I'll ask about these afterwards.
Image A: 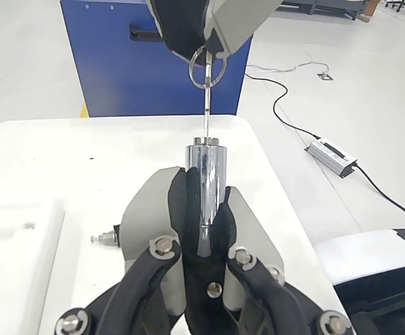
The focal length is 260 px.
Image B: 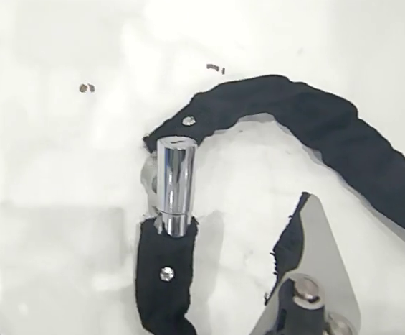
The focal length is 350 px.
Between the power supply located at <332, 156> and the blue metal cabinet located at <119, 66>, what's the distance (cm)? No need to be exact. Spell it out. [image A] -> one hundred thirty centimetres
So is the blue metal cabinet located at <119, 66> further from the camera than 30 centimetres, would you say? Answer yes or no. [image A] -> yes
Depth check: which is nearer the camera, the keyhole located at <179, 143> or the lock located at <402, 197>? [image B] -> the keyhole
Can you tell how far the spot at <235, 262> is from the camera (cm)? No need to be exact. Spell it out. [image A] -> eight centimetres
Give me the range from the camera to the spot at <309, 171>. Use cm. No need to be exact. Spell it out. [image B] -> twenty-two centimetres
